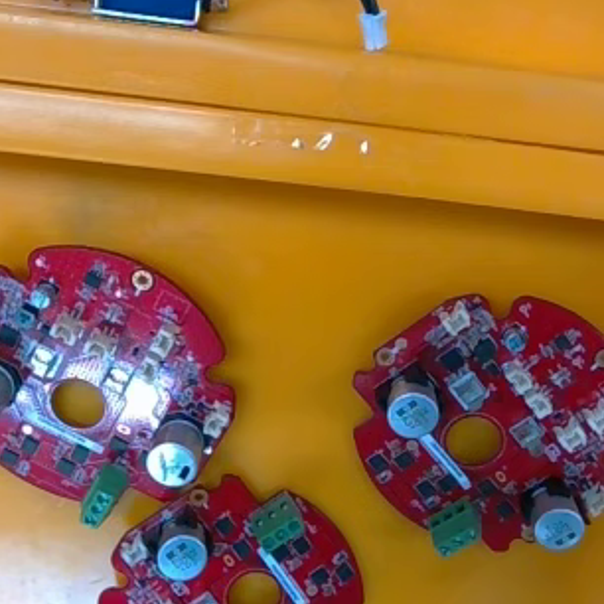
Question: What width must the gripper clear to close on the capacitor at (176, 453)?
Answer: 1.6 centimeters.

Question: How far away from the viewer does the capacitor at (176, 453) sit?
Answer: 23.5 centimeters.

